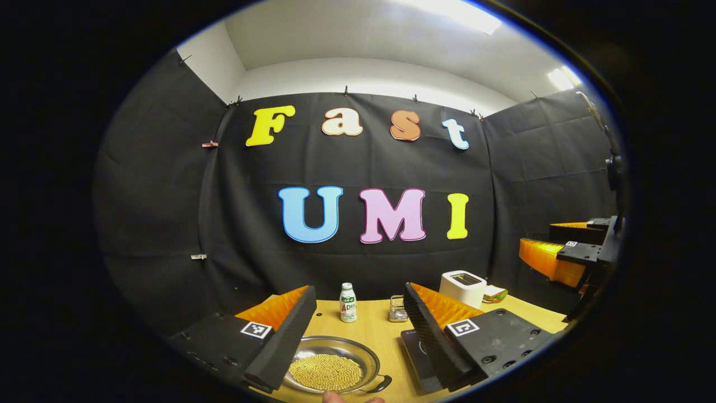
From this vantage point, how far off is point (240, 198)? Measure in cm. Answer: Maybe 85.0 centimeters.
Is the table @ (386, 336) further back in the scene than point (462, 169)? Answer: No.
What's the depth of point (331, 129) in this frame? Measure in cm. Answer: Close to 96.8 centimeters.
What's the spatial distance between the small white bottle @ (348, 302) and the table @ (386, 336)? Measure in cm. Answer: 20.4 centimeters or so.
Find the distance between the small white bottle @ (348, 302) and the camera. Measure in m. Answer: Somewhere near 0.563 meters.
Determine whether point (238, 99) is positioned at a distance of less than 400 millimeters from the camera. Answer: No.
